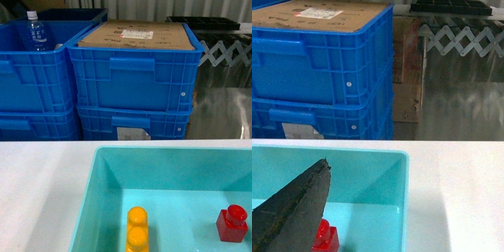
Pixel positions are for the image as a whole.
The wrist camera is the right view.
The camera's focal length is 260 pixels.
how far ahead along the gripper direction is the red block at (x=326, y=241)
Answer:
~102 mm
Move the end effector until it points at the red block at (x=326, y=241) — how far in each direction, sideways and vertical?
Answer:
left by 110 mm and down by 206 mm
